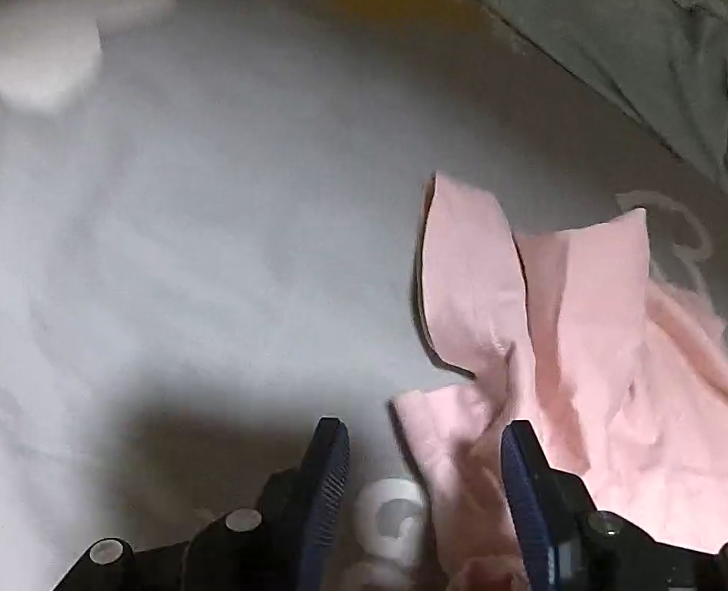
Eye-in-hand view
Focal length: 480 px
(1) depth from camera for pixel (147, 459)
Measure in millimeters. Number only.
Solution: 117
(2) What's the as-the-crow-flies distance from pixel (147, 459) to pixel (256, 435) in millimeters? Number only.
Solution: 33
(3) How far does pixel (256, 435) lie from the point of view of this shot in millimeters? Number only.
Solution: 132
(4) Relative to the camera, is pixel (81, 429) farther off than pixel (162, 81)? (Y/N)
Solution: N
